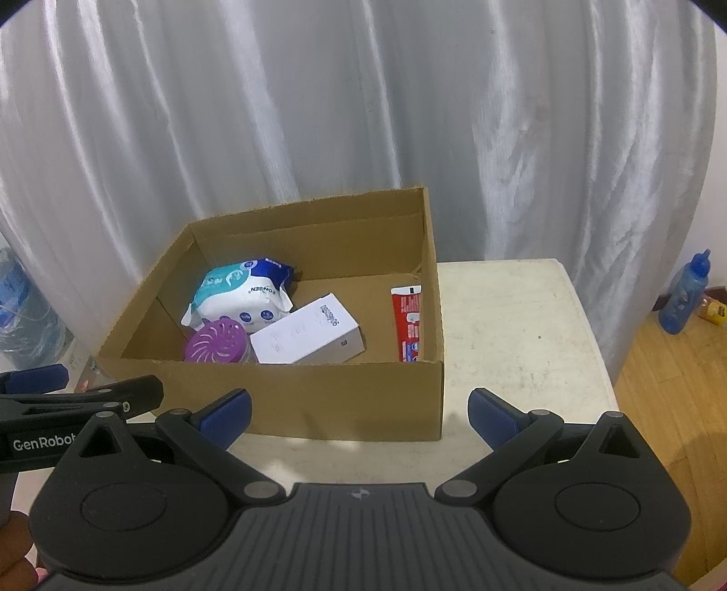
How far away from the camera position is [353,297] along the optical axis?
387 mm

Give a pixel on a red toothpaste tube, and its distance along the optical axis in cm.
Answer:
[409, 321], 32.1 cm

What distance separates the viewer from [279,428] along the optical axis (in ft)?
0.861

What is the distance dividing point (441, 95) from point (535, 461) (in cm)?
45.4

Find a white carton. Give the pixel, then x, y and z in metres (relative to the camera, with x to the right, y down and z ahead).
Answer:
(308, 332), at (-0.051, 0.020, 0.307)

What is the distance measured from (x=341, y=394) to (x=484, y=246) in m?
0.386

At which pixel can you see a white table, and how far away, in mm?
[513, 328], 321 mm

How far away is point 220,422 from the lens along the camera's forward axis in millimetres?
97

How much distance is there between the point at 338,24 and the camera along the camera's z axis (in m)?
0.324

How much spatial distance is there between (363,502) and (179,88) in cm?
56.9

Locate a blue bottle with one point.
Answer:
[685, 295]

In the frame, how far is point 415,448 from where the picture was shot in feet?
0.827

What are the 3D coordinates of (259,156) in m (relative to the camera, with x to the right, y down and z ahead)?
(-0.141, -0.205, 0.407)

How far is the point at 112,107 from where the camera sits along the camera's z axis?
361 millimetres

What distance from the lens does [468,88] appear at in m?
0.362

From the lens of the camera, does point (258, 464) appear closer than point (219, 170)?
Yes

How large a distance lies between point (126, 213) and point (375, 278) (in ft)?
1.471

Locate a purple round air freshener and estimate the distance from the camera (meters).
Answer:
(218, 341), 0.300 meters

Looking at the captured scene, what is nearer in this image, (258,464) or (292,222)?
(258,464)

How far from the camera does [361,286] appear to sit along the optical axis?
396mm

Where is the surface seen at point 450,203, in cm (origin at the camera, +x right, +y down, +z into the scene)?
(12.7, -15.9, 47.9)

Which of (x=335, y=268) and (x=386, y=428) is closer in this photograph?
(x=386, y=428)

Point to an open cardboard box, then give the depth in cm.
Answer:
(336, 396), 21.1 cm
